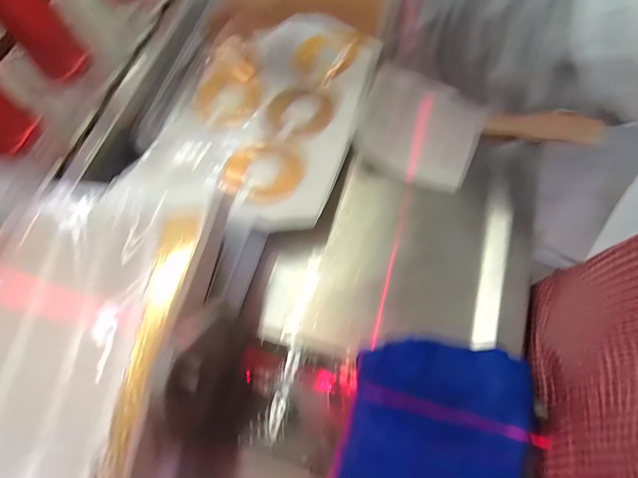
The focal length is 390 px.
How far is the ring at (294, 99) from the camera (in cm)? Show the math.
Edge pixels: (266, 111), (335, 111)
Actual size ≈ 8.2 cm
Apparent size = 335 - 266 = 69 px
Depth = focal length * actual size / apparent size = 390 * 8.2 / 69 = 46.3 cm
